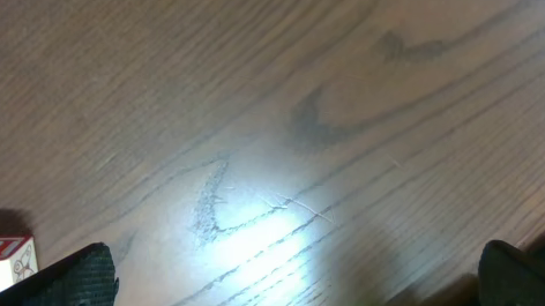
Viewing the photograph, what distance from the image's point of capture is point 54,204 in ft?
0.822

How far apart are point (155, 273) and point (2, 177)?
0.114m

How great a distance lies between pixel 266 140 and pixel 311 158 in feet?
0.107

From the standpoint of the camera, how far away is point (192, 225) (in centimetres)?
25.9

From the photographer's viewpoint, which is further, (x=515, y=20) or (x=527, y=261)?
(x=515, y=20)

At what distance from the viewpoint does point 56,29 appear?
0.721ft

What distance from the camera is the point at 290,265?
0.271 metres

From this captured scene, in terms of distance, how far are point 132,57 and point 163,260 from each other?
0.137m

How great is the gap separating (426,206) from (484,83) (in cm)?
9.2

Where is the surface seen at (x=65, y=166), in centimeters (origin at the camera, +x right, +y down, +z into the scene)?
(-13.1, 0.9, 24.4)

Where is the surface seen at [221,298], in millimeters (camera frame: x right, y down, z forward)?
(-36, 104, 276)

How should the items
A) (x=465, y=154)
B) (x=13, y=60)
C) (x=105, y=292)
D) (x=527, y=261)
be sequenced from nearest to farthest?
(x=527, y=261) → (x=105, y=292) → (x=13, y=60) → (x=465, y=154)

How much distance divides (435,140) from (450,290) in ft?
0.398

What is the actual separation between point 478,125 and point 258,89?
15.2 cm

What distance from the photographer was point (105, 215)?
25.4cm

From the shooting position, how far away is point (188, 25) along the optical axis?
0.729 ft

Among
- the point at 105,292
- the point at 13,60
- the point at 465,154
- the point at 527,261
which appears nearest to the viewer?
the point at 527,261

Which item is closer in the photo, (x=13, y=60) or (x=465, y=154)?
(x=13, y=60)

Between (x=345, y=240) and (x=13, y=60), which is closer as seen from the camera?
(x=13, y=60)

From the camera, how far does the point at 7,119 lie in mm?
234

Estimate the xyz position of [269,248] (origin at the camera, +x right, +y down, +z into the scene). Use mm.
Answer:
(-1, 67, 267)

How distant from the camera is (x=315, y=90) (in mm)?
236

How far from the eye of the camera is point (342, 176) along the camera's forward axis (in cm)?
25.3
